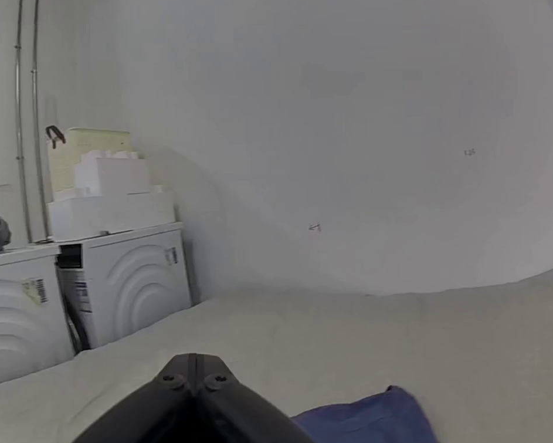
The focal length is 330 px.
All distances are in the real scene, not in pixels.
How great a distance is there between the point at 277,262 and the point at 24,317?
1007mm

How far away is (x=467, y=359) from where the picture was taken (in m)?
0.603

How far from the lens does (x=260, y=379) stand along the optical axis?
2.177 feet

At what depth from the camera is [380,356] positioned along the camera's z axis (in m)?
0.702

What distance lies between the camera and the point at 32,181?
5.015ft

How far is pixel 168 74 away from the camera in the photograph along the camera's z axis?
5.110ft

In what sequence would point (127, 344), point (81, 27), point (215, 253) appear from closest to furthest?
1. point (127, 344)
2. point (215, 253)
3. point (81, 27)

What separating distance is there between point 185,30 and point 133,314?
1.400m

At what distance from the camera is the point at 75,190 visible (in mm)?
1077

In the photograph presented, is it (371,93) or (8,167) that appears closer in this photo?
(371,93)

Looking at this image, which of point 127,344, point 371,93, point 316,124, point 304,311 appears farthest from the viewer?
point 316,124

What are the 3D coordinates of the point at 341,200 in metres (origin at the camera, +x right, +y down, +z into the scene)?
(0.258, -0.081, 1.307)

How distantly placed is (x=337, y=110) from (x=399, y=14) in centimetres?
47.9

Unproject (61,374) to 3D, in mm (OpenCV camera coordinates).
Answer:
(-518, 399, 659)

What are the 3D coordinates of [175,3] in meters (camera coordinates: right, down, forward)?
(-0.489, -1.189, 1.489)

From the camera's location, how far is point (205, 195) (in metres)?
1.552

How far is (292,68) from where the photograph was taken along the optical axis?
131.6 centimetres

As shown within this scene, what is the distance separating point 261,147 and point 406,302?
2.776 feet

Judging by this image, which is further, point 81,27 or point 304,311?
point 81,27

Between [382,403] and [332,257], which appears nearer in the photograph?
[382,403]

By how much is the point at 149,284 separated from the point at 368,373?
91.8 cm

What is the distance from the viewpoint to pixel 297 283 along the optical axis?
1.409m

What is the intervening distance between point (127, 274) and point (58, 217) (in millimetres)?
336
